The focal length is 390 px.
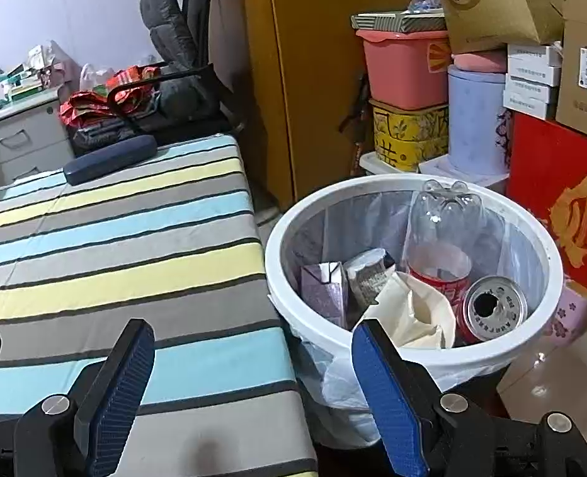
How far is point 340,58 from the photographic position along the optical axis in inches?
38.63

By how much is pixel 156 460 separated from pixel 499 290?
0.767 feet

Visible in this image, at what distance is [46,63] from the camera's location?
1158 mm

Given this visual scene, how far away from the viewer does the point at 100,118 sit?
3.008ft

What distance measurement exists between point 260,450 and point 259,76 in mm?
1046

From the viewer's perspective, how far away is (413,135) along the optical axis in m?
0.957

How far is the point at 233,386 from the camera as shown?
8.23 inches

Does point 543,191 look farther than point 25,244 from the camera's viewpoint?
Yes

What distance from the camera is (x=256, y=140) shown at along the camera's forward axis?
3.988ft

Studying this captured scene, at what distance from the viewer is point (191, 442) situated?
178 millimetres

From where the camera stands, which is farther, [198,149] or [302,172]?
[302,172]

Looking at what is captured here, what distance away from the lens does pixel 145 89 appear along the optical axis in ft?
3.138

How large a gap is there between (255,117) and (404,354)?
106.8 centimetres

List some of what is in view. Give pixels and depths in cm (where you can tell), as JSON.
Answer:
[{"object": "white trash bin", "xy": [278, 267], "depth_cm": 28.0}, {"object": "clear plastic bottle", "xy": [441, 229]}, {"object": "red can", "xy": [492, 311], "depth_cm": 23.2}, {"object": "purple carton", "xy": [325, 292], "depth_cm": 32.7}, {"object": "striped table", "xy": [108, 254], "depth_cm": 33.3}]

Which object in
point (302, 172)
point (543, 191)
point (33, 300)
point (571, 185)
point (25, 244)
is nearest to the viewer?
point (33, 300)

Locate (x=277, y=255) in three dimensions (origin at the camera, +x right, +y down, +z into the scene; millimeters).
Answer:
(-12, 13, 294)

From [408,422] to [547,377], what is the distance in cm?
87.9

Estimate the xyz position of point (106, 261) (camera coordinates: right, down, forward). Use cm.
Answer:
(-17.0, 2.1, 32.4)
